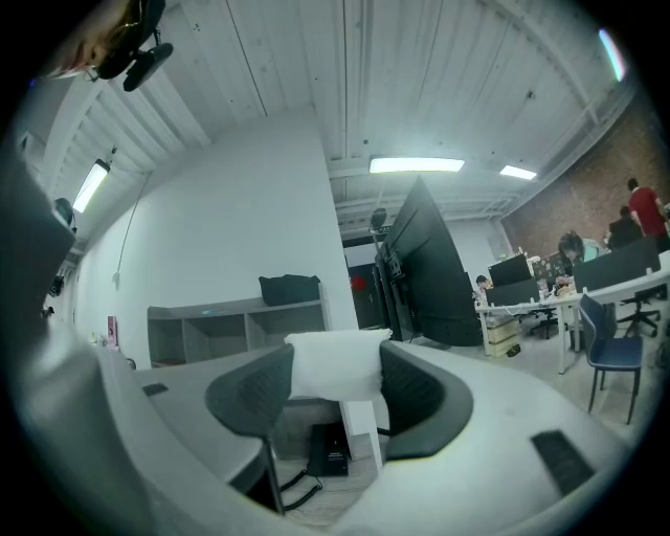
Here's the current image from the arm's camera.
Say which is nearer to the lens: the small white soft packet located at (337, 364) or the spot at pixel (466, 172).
the small white soft packet located at (337, 364)
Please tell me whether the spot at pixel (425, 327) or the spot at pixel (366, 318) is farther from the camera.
the spot at pixel (366, 318)
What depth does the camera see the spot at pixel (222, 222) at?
720 millimetres
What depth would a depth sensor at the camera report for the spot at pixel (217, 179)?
830 millimetres
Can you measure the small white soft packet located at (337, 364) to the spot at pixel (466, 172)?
3339 millimetres
